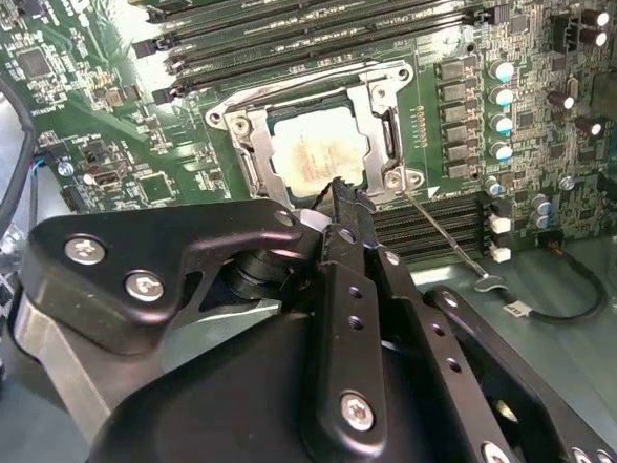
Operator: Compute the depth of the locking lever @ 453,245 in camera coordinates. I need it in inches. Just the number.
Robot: 9.6
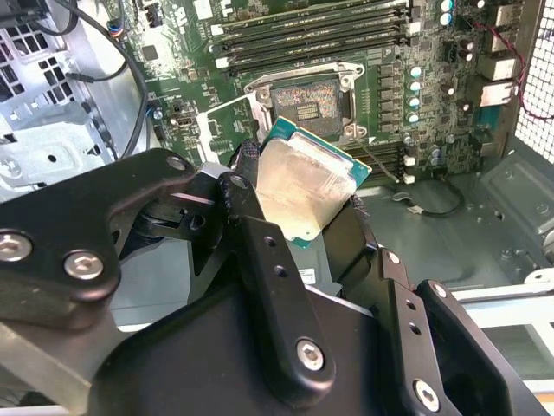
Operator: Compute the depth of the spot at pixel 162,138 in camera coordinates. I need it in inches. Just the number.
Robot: 12.7
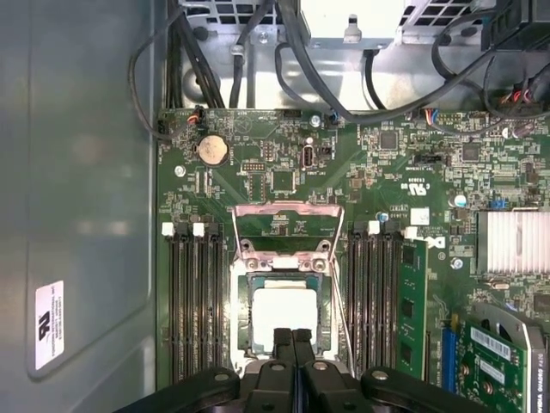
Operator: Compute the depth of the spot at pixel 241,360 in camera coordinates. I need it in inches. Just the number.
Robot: 9.3
